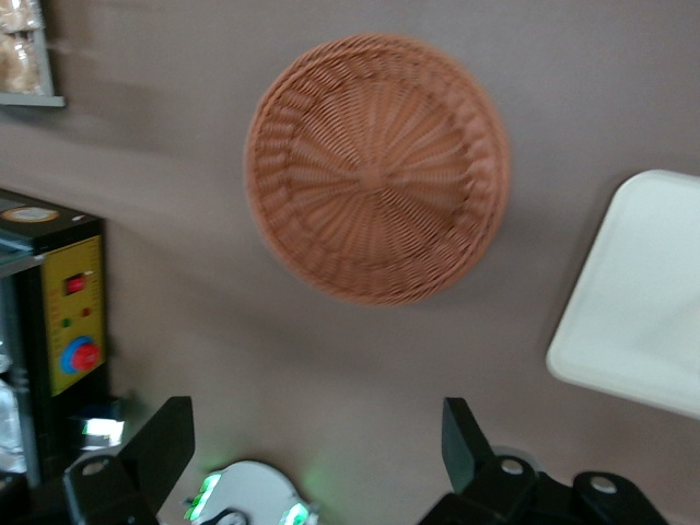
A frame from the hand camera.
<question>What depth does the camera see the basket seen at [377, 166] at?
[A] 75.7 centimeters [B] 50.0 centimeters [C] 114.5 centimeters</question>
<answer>B</answer>
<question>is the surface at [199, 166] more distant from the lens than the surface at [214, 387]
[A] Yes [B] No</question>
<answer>B</answer>
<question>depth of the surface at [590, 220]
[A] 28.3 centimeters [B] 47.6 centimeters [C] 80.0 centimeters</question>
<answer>B</answer>
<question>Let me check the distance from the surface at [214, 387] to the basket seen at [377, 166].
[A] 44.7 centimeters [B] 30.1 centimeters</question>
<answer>A</answer>
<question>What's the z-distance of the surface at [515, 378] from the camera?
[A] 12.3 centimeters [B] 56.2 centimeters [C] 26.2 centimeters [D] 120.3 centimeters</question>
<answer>B</answer>
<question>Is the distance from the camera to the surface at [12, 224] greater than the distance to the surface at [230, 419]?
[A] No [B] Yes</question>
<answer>A</answer>
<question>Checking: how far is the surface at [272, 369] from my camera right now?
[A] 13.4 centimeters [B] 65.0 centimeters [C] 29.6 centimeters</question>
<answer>B</answer>
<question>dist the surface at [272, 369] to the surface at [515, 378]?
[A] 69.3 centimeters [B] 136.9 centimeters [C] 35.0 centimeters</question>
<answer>C</answer>
